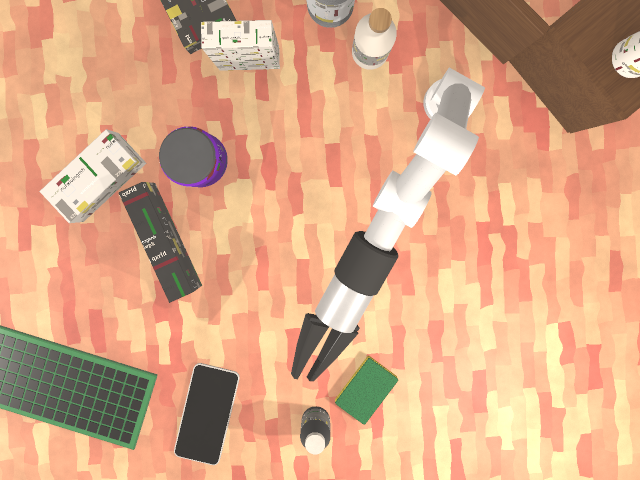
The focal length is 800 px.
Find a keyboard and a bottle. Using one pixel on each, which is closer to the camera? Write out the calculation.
Keyboard: at (73, 388), depth ~ 130.6 cm
Bottle: at (374, 39), depth ~ 111.6 cm
Compare the depths: 111.6 < 130.6
Closer: bottle
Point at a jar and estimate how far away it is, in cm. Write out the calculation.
Location: (192, 157)
Edge pixels: (193, 127), (193, 186)
Size in the image = 186 - 127 = 59 px
Real size ~ 8.6 cm
Depth = focal length * real size / size in the image = 800 * 8.6 / 59 = 116.6 cm
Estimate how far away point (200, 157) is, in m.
1.164
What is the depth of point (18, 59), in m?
1.293
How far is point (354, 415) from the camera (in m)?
1.298
